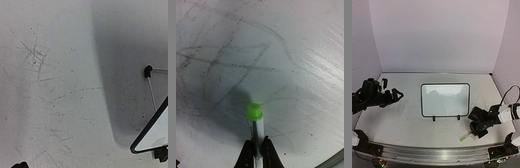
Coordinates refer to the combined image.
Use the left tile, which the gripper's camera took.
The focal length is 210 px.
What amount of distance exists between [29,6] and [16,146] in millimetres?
198

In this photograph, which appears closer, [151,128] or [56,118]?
[151,128]

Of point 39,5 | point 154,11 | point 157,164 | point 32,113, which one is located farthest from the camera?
point 154,11

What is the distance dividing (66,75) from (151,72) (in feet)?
0.562

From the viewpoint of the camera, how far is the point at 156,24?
0.424m

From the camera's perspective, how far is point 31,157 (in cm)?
25.1

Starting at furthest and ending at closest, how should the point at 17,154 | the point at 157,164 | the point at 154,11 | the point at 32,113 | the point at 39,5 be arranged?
the point at 154,11 > the point at 157,164 > the point at 39,5 > the point at 32,113 > the point at 17,154

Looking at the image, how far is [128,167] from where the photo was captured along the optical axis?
1.006 feet

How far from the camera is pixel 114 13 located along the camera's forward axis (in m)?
0.374

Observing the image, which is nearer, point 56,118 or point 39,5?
point 56,118

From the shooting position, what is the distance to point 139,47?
0.381m

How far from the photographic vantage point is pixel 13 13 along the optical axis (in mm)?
284

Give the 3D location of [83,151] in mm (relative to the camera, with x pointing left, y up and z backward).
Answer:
(3, -93, -283)

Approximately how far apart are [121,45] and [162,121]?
0.541ft

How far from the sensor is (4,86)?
0.844 ft

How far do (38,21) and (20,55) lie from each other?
0.061 meters

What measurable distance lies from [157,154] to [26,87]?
0.234 metres

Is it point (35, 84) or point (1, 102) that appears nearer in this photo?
point (1, 102)

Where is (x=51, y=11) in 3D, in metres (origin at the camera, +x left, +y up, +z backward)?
(0.053, 0.111, -0.314)

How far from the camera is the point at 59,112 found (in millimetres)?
282

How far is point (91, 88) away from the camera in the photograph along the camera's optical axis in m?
0.314

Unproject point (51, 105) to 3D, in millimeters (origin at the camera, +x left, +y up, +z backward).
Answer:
(44, -29, -280)

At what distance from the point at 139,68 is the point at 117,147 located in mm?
147
